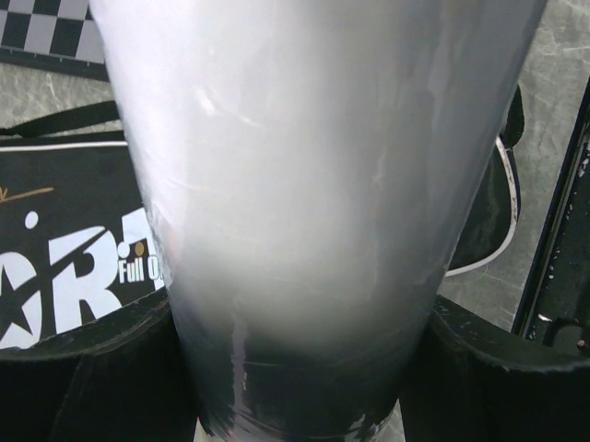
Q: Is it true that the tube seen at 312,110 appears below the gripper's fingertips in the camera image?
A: no
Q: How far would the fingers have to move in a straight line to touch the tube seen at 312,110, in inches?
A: 4.1
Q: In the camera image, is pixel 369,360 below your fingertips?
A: yes
